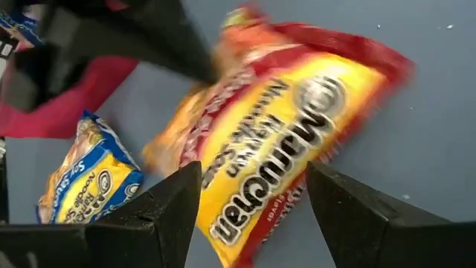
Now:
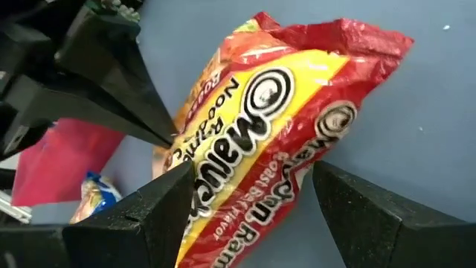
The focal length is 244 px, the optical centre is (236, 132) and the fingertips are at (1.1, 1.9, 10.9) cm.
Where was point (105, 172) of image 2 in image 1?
[101, 112]
